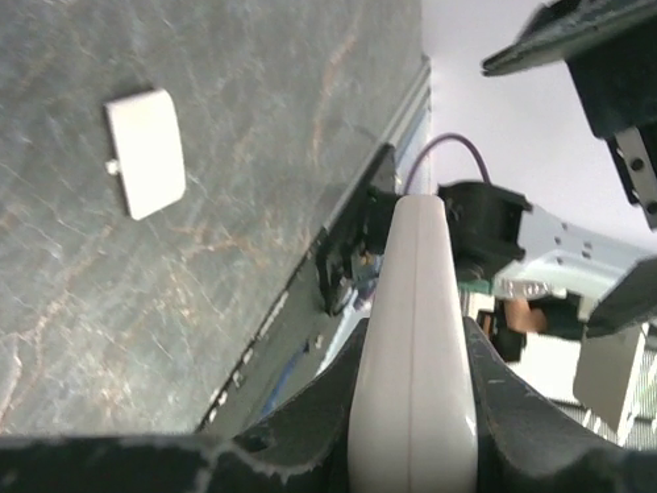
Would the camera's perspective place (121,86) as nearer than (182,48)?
Yes

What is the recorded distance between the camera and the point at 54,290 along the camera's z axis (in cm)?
22.6

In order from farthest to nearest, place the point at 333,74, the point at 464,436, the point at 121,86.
1. the point at 333,74
2. the point at 121,86
3. the point at 464,436

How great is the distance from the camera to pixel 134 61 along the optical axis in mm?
244

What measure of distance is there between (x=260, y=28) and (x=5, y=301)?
19.8 centimetres

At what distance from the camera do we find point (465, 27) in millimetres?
697

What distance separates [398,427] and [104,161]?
20.2 cm

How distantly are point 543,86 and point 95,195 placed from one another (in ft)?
2.06

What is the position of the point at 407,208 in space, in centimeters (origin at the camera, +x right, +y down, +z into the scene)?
(2.2, -1.0, 15.5)

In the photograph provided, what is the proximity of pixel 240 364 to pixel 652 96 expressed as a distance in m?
0.28

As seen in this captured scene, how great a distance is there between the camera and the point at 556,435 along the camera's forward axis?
7.0 cm

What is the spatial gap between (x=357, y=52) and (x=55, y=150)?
1.050ft

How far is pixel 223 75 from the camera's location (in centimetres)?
30.4

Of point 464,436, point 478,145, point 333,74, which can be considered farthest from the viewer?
point 478,145

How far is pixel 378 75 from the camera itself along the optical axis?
55.3 centimetres

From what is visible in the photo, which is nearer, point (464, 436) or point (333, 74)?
point (464, 436)

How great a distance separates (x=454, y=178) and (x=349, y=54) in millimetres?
421

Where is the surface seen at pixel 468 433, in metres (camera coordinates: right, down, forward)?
(0.017, 0.023, 0.068)

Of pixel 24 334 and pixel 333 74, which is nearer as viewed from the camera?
pixel 24 334

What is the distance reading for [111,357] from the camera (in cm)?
26.0

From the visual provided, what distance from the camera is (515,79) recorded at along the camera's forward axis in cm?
71.7

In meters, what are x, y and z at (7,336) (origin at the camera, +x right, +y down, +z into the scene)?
(-0.106, 0.030, 0.211)

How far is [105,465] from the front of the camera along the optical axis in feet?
0.13
